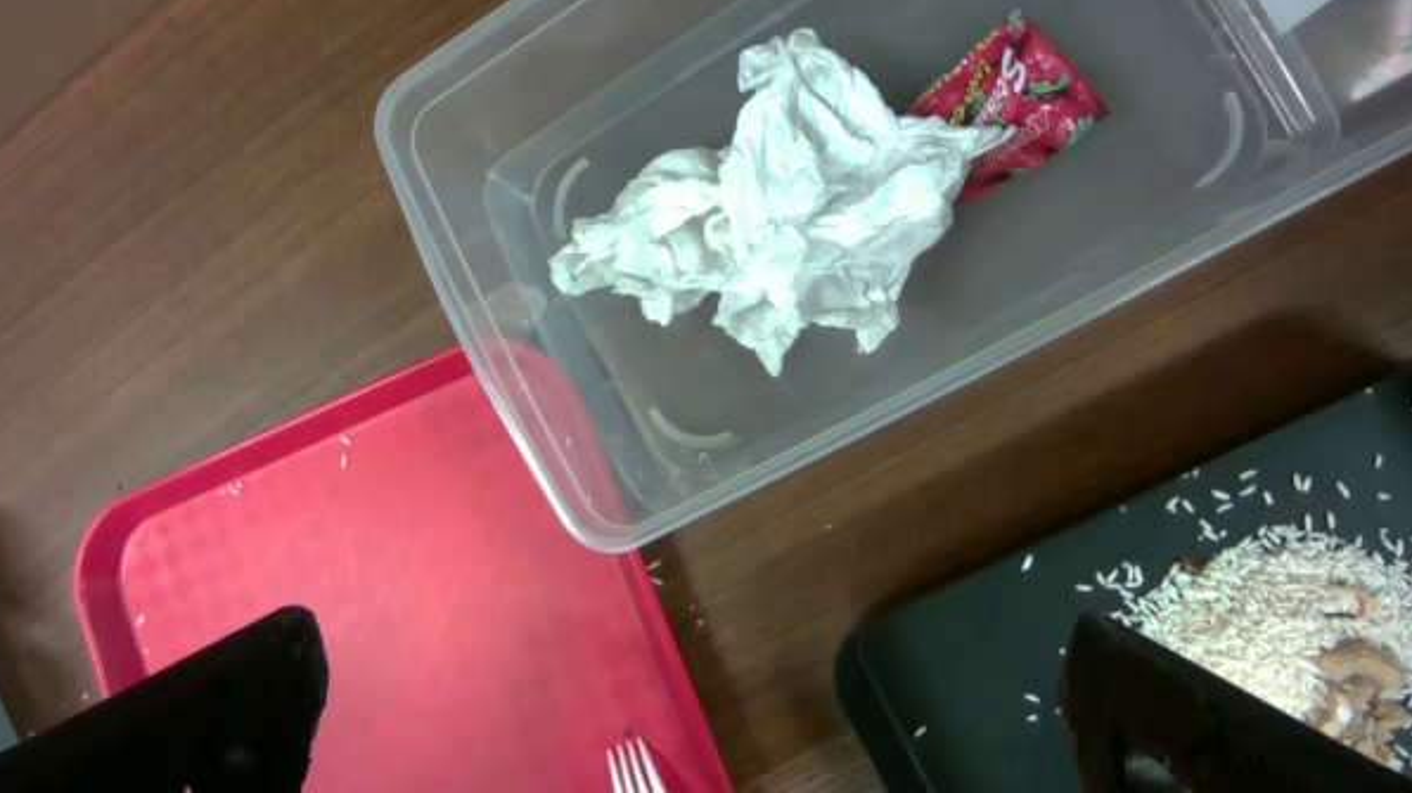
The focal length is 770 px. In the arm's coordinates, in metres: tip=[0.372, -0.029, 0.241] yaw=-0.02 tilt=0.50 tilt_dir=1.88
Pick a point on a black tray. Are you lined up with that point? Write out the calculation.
Black tray: at (944, 663)
Where the gripper would land: (785, 482)
Error right in the picture ~ 0.064 m
Error up in the picture ~ -0.081 m
Picture right, in the arm's axes = (cos(yaw), sin(yaw)) = (cos(-0.02), sin(-0.02)) = (1.000, -0.020)
Picture up, in the arm's axes = (-sin(yaw), cos(yaw)) = (0.020, 1.000)
Move = error right * picture right + error up * picture up = 0.064 * (1.000, -0.020) + (-0.081) * (0.020, 1.000) = (0.062, -0.082) m
New position = tip + move = (0.372, -0.029) + (0.062, -0.082) = (0.434, -0.111) m
Length of the move = sqrt(0.062**2 + (-0.082)**2) = 0.103 m
Lined up (within 0.02 m)? 0.103 >= 0.02, so no
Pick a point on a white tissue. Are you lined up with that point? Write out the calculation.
White tissue: at (785, 221)
Where the gripper would land: (785, 482)
Error right in the picture ~ -0.001 m
Error up in the picture ~ 0.101 m
Picture right, in the arm's axes = (cos(yaw), sin(yaw)) = (cos(-0.02), sin(-0.02)) = (1.000, -0.020)
Picture up, in the arm's axes = (-sin(yaw), cos(yaw)) = (0.020, 1.000)
Move = error right * picture right + error up * picture up = -0.001 * (1.000, -0.020) + 0.101 * (0.020, 1.000) = (0.001, 0.101) m
New position = tip + move = (0.372, -0.029) + (0.001, 0.101) = (0.373, 0.072) m
Length of the move = sqrt(0.001**2 + 0.101**2) = 0.101 m
Lined up (within 0.02 m)? 0.101 >= 0.02, so no
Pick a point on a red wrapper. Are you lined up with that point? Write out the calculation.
Red wrapper: at (1012, 86)
Where the gripper would land: (785, 482)
Error right in the picture ~ 0.089 m
Error up in the picture ~ 0.157 m
Picture right, in the arm's axes = (cos(yaw), sin(yaw)) = (cos(-0.02), sin(-0.02)) = (1.000, -0.020)
Picture up, in the arm's axes = (-sin(yaw), cos(yaw)) = (0.020, 1.000)
Move = error right * picture right + error up * picture up = 0.089 * (1.000, -0.020) + 0.157 * (0.020, 1.000) = (0.092, 0.155) m
New position = tip + move = (0.372, -0.029) + (0.092, 0.155) = (0.464, 0.126) m
Length of the move = sqrt(0.092**2 + 0.155**2) = 0.180 m
Lined up (within 0.02 m)? 0.180 >= 0.02, so no
